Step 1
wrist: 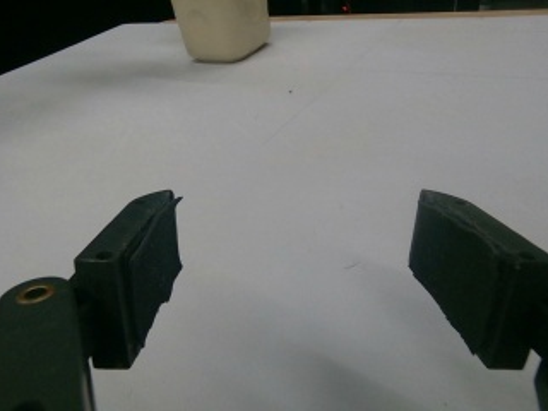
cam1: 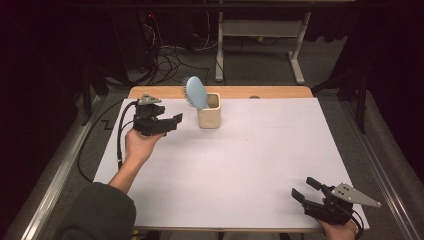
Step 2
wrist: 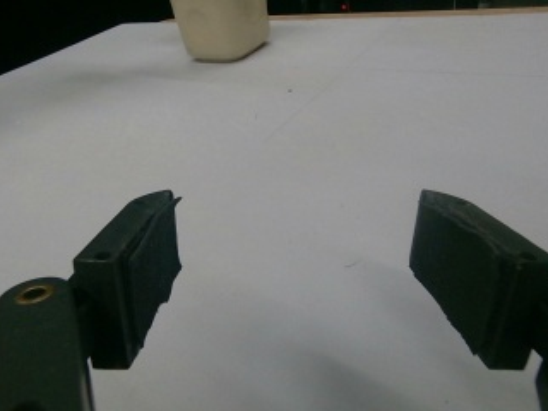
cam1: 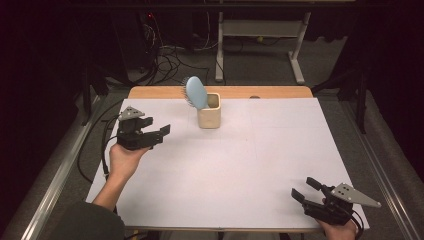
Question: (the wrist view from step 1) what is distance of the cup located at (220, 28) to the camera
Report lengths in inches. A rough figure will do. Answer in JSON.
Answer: {"estimate_in": 15}

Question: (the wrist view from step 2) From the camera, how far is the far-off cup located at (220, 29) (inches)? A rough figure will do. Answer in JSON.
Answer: {"estimate_in": 15}

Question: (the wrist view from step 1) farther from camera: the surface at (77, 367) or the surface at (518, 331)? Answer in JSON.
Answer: {"estimate": "surface at (518, 331)"}

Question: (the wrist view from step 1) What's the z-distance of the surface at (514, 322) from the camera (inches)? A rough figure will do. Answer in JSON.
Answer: {"estimate_in": 3}

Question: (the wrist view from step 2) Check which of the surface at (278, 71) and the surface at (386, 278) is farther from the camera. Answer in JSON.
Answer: {"estimate": "surface at (278, 71)"}

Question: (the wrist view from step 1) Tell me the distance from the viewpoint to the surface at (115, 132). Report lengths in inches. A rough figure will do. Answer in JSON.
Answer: {"estimate_in": 12}

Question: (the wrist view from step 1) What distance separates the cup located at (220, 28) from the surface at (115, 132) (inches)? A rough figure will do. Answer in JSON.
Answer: {"estimate_in": 6}

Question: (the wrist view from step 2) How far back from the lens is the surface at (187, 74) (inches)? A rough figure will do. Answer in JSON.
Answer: {"estimate_in": 15}

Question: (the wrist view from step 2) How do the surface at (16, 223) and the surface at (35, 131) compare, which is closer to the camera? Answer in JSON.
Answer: {"estimate": "surface at (16, 223)"}

